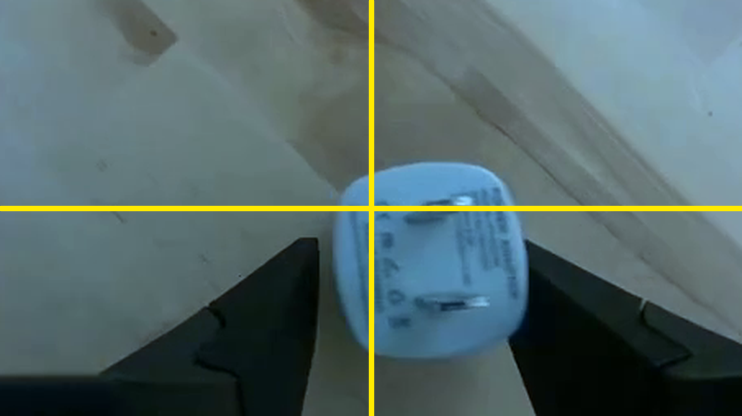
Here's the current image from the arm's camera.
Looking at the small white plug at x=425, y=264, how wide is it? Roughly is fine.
3cm
